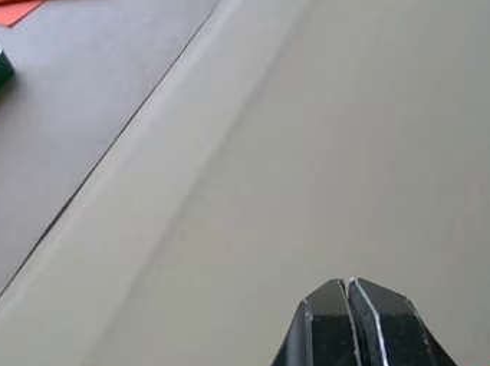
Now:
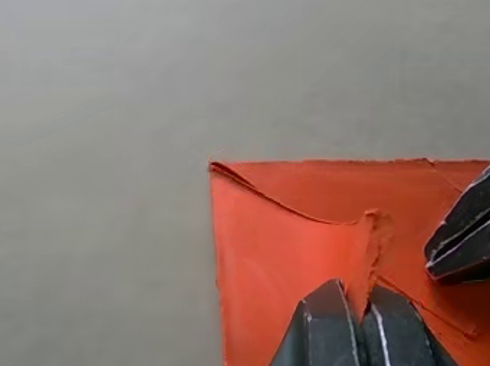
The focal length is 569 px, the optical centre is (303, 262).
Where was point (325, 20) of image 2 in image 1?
[406, 230]
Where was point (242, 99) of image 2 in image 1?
hidden
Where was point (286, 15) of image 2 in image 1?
[374, 237]
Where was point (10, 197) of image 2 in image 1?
out of view
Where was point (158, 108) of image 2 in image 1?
out of view
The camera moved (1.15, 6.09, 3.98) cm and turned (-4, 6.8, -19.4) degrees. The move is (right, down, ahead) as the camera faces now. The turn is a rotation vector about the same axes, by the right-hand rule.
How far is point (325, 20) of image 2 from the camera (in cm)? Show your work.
Match in image 1: (406, 230)
Lens distortion: small
Without the rotation = (406, 230) rotated by (4, -6.8, 19.4) degrees = (350, 216)
Disparity in y = 216 − 20 = 196 px
Pixels from centre = 216 − 262 = -46 px
Depth = (focal length × move down − pixels from centre × move ahead) ÷ disparity = (569 × 6.09 − (-46) × 3.98) ÷ 196 = (3465.21 − (-183.08)) ÷ 196 = 3648.29 ÷ 196 = 18.6 cm
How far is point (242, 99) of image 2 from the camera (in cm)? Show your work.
Match in image 1: hidden, so can't triangulate
Depth ≈ 15.8 cm
